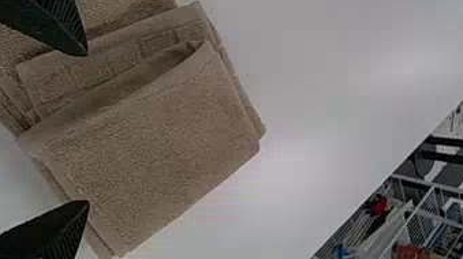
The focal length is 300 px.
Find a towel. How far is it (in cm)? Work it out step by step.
Pixel: (149, 141)
Edges: (71, 197), (232, 79)
Span in pixels = sqrt((232 - 71)^2 + (197 - 79)^2) = 200 px
True span ≈ 16.5 cm
Depth = focal length * true span / span in pixels = 300 * 16.5 / 200 = 24.8 cm
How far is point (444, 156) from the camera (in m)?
1.995
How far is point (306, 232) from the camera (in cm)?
41.0
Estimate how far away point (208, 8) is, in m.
0.304
